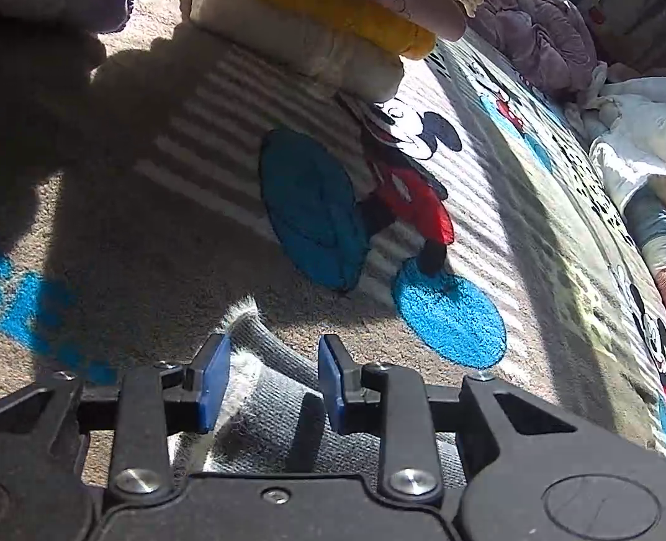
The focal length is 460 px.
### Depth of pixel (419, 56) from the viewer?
39.5 cm

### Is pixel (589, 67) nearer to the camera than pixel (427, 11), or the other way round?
Pixel (427, 11)

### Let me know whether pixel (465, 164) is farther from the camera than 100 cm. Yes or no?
No

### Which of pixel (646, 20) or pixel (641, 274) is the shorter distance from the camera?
Pixel (641, 274)

